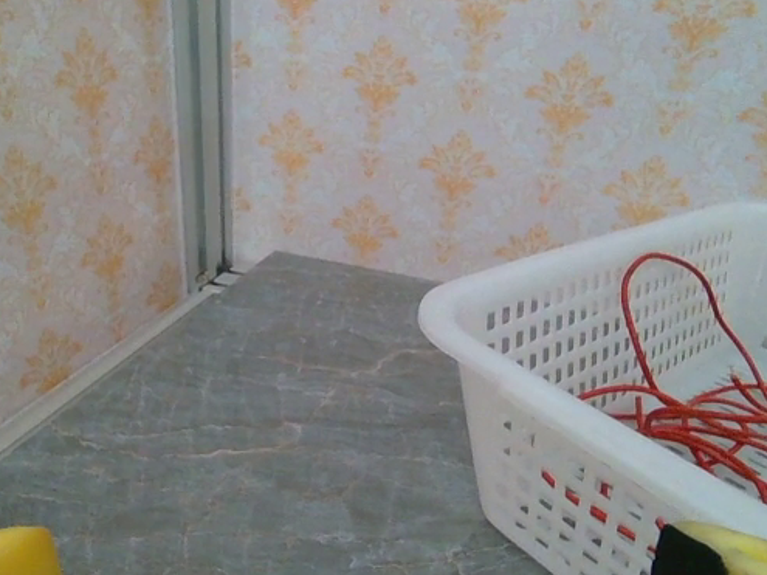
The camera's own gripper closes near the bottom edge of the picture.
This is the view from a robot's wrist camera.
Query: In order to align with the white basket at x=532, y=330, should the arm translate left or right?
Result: Right.
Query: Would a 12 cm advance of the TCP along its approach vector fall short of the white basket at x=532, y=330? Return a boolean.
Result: True
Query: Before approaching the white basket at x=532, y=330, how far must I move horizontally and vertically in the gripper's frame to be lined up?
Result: 8.7 cm right, then 5.4 cm down.
